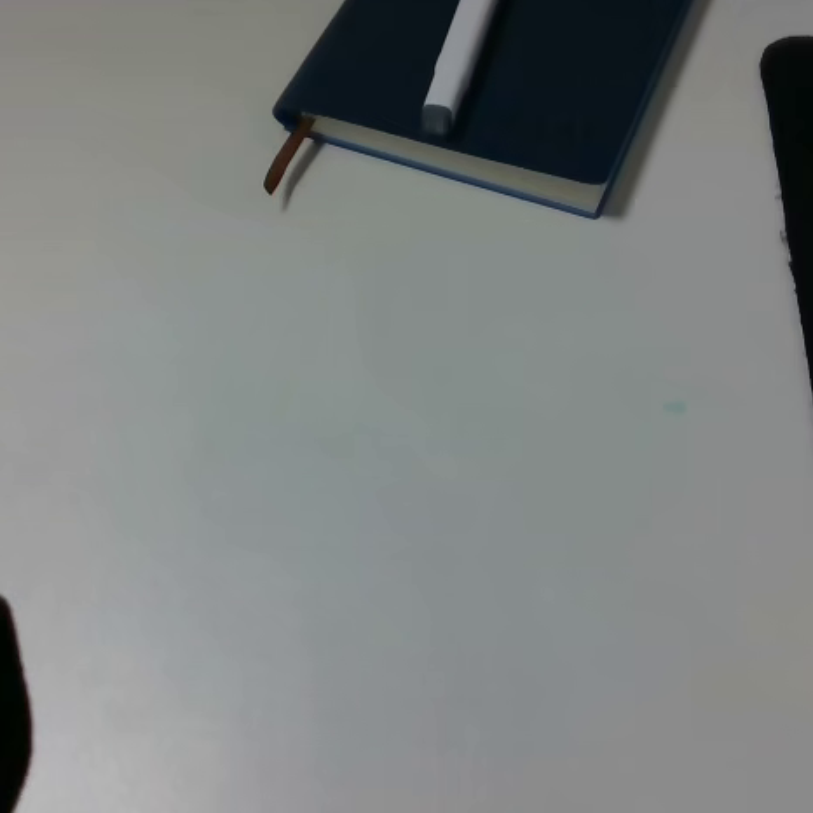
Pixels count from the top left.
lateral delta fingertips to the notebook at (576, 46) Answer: Right 0.070 metres
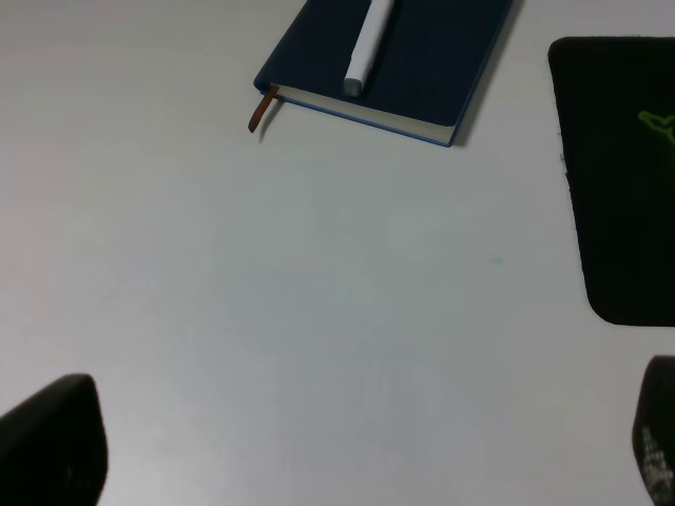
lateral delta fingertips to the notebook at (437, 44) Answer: Right 0.070 metres
